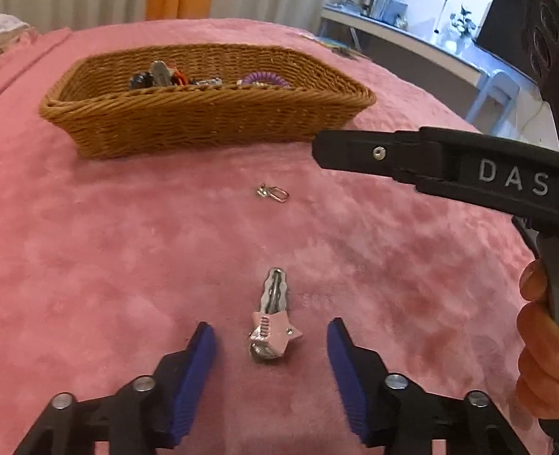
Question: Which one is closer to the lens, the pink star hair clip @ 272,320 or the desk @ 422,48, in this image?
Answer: pink star hair clip

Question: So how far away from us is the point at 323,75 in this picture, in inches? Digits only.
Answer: 11.8

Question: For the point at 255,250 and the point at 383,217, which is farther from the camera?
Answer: point at 383,217

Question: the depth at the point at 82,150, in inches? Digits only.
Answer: 7.2

